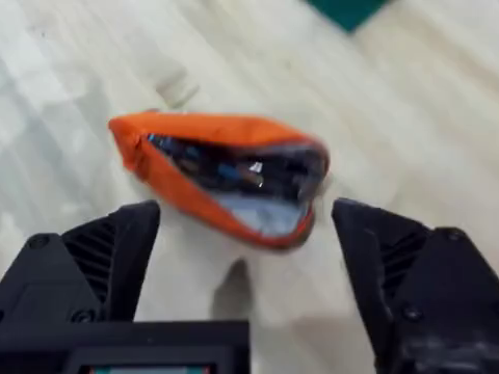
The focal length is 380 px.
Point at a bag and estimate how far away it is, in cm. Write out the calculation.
Position in the image: (235, 167)
Edges: (110, 120), (311, 200)
Span in the image = √((311 - 110)² + (200 - 120)²) = 216 px
Real span ≈ 22.0 cm
Distance = focal length × real span / span in the image = 380 × 22.0 / 216 = 38.7 cm
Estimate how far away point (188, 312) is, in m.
0.392
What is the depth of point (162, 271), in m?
0.407
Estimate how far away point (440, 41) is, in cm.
45.2
